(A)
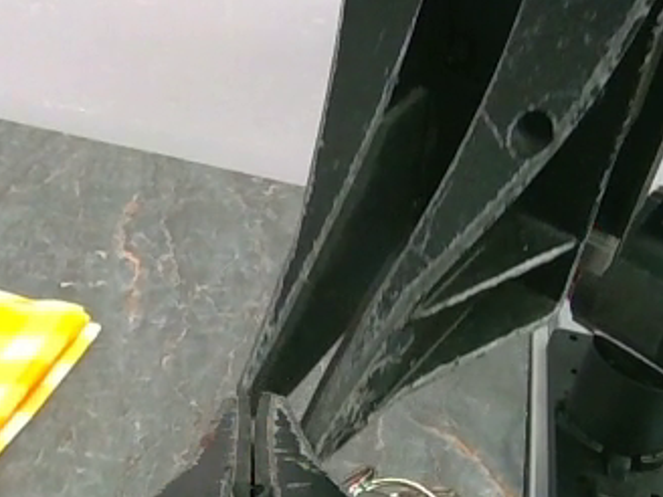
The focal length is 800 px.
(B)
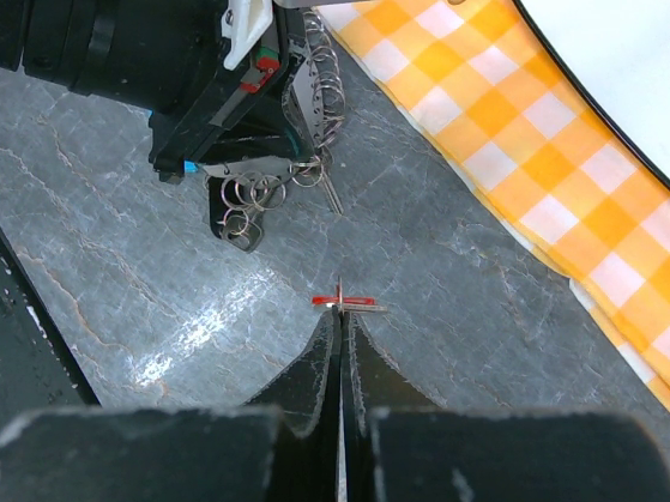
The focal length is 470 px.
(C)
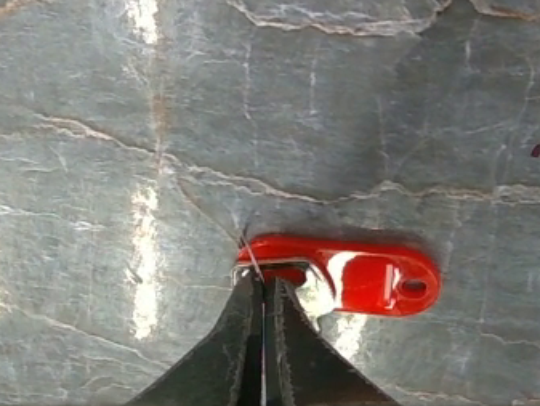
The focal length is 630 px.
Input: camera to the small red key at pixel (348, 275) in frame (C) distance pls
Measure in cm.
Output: 14.7
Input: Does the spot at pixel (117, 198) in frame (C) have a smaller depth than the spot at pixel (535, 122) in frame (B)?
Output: Yes.
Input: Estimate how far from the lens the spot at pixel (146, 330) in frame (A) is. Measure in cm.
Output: 51.4
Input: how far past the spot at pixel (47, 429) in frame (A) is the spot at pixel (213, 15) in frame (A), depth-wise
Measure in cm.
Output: 29.8
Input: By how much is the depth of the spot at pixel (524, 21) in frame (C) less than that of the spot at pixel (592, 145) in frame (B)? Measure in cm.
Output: 17.9
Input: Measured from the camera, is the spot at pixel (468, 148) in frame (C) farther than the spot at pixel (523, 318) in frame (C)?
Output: No.
